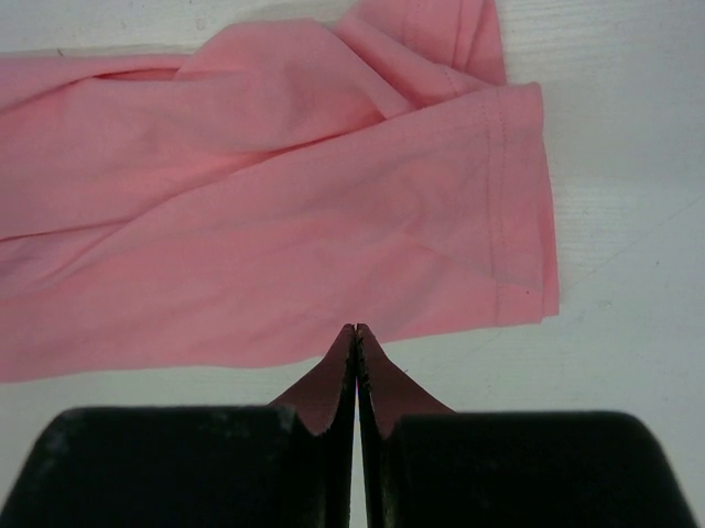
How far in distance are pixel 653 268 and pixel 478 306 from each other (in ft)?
0.296

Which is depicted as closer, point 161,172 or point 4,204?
point 161,172

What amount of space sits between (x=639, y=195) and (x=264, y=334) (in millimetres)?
217

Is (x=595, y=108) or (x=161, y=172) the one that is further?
(x=161, y=172)

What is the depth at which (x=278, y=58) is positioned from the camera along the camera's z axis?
0.181m

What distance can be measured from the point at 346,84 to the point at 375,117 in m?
0.018

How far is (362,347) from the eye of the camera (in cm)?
12.1

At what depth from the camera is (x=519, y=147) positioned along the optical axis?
17.6 cm

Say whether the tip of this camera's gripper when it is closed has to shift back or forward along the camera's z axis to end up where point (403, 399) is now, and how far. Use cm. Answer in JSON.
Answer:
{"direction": "back", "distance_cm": 6.5}

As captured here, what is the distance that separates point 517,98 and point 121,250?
0.224 m

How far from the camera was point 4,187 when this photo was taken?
9.71 inches

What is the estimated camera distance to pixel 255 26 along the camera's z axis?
182 millimetres

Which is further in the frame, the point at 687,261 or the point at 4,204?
the point at 4,204

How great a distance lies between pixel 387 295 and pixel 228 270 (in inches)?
3.66

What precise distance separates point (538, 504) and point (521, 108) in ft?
0.539

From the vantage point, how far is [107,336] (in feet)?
0.931

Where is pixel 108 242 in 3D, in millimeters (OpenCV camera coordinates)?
(-144, -16, 245)

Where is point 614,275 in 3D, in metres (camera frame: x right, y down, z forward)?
(0.132, 0.002, 0.225)

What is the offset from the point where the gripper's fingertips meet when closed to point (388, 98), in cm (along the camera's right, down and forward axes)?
(1.2, -8.8, 2.5)

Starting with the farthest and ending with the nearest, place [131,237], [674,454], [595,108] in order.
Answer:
[674,454] > [131,237] > [595,108]

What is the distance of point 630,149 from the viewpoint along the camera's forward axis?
19.8 cm

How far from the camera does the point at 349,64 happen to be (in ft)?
0.560

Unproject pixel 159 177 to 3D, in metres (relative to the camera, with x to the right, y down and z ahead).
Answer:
(-0.109, -0.050, 0.232)

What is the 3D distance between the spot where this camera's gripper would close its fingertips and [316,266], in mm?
99

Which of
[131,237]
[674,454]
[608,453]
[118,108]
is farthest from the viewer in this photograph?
[674,454]

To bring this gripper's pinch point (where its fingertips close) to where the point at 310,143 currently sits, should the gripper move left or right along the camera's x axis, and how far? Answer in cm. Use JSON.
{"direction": "left", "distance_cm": 2.2}

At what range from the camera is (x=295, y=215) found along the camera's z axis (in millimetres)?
232
